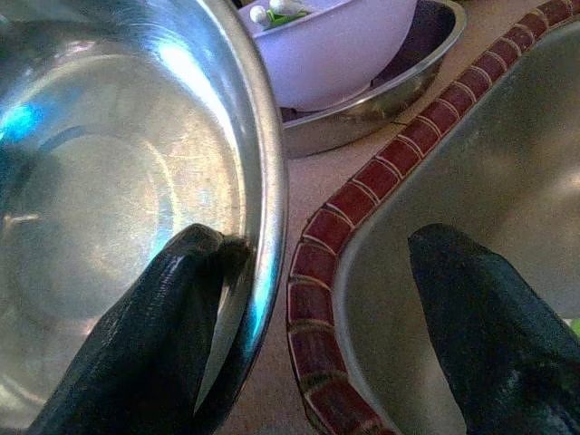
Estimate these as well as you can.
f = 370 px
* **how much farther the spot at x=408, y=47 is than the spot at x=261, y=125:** 126mm
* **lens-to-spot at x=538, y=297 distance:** 64mm
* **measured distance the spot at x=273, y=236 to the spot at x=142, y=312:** 28mm
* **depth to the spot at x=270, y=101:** 79mm
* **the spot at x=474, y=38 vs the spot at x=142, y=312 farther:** The spot at x=474, y=38
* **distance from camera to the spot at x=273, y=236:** 75mm
